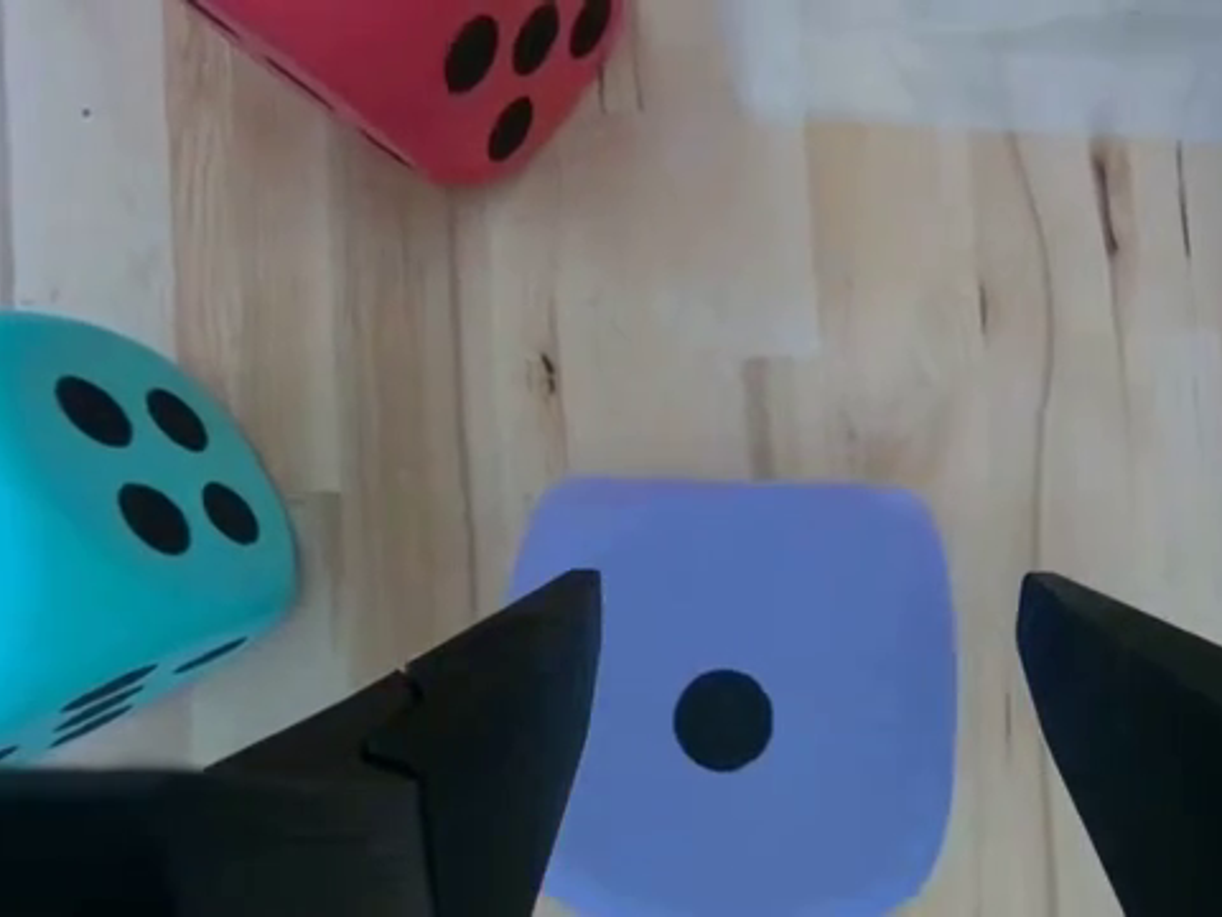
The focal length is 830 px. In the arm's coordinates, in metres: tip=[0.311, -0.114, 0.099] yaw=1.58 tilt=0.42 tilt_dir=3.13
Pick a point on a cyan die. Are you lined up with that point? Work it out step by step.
Cyan die: pixel (108, 556)
Spot straight below the gripper: (771, 558)
Gap right in the image ~ -0.129 m
Gap up in the image ~ 0.003 m
Image right, in the arm's axes = (cos(yaw), sin(yaw)) = (cos(1.58), sin(1.58)) = (-0.009, 1.000)
Image up, in the arm's axes = (-sin(yaw), cos(yaw)) = (-1.000, -0.009)
Move = gap right * image right + gap up * image up = -0.129 * (-0.009, 1.000) + 0.003 * (-1.000, -0.009) = (-0.002, -0.129) m
New position = tip + move = (0.311, -0.114) + (-0.002, -0.129) = (0.309, -0.243) m
Distance to move = sqrt((-0.002)**2 + (-0.129)**2) = 0.129 m
Lined up (within 0.02 m)? 0.129 >= 0.02, so no
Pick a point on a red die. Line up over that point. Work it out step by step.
Red die: pixel (459, 77)
Spot straight below the gripper: (771, 558)
Gap right in the image ~ -0.069 m
Gap up in the image ~ 0.103 m
Image right, in the arm's axes = (cos(yaw), sin(yaw)) = (cos(1.58), sin(1.58)) = (-0.009, 1.000)
Image up, in the arm's axes = (-sin(yaw), cos(yaw)) = (-1.000, -0.009)
Move = gap right * image right + gap up * image up = -0.069 * (-0.009, 1.000) + 0.103 * (-1.000, -0.009) = (-0.102, -0.070) m
New position = tip + move = (0.311, -0.114) + (-0.102, -0.070) = (0.209, -0.184) m
Distance to move = sqrt((-0.102)**2 + (-0.070)**2) = 0.124 m
Lined up before moving (within 0.02 m)? 0.124 >= 0.02, so no
